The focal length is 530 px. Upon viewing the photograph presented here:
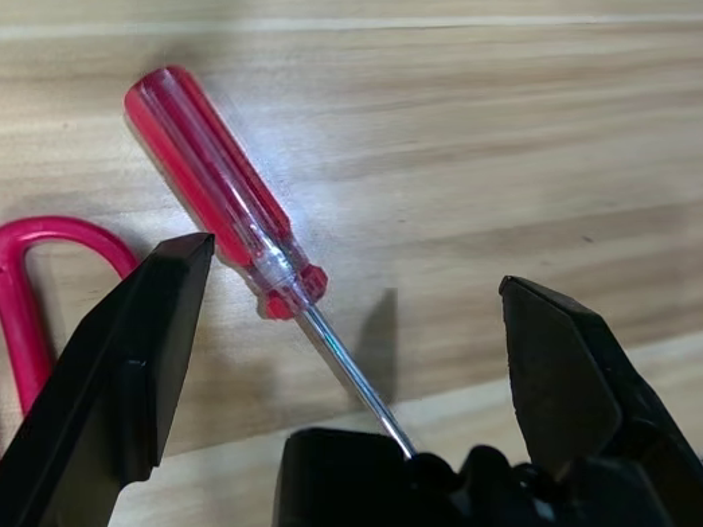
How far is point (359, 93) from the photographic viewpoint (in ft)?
0.585

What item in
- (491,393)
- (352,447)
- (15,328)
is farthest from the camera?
(491,393)

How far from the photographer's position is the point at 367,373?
173 mm

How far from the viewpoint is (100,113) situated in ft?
0.523

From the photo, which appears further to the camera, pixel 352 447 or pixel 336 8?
pixel 336 8

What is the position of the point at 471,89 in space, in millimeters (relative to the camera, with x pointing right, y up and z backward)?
(42, 61, -187)

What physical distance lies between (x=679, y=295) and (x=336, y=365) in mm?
131

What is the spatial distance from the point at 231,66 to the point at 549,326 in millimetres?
126

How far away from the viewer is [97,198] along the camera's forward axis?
0.518 feet

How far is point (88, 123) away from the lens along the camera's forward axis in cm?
15.8

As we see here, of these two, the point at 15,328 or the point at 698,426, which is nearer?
the point at 15,328

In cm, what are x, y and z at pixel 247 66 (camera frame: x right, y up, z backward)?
(-3.4, 6.4, -17.0)

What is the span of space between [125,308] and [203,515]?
0.102 m

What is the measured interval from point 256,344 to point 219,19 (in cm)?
10.6

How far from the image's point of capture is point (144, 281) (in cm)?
9.4

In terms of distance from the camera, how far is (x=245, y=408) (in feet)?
0.542

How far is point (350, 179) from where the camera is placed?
176 millimetres

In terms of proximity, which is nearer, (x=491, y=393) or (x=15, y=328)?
(x=15, y=328)

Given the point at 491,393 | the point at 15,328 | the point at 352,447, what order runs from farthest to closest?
the point at 491,393, the point at 15,328, the point at 352,447

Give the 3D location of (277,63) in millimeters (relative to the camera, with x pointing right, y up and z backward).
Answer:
(-25, 66, -173)

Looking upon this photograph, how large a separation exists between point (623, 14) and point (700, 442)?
0.162m

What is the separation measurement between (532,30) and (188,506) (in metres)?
0.199

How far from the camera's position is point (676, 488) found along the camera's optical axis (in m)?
0.071
